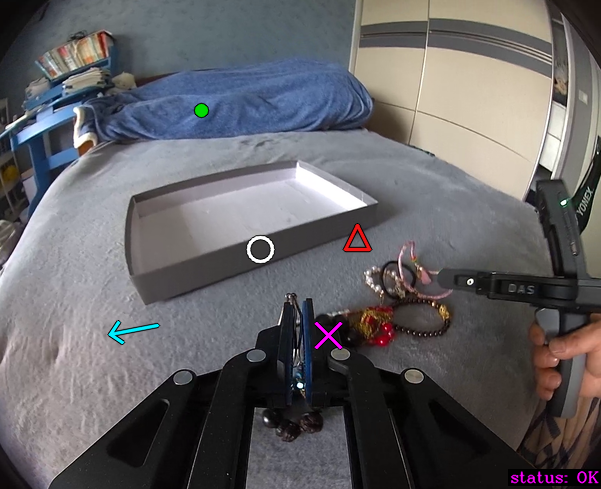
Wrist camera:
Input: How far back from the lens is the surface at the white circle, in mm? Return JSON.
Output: {"answer_mm": 216}
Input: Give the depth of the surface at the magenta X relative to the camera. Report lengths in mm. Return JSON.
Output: {"answer_mm": 84}
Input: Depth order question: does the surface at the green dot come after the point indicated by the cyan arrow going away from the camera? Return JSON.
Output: {"answer": true}
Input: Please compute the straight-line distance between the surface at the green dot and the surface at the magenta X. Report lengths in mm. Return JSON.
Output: {"answer_mm": 1011}
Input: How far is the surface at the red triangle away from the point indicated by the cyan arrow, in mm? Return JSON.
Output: {"answer_mm": 288}
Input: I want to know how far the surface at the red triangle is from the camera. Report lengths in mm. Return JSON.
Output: {"answer_mm": 289}
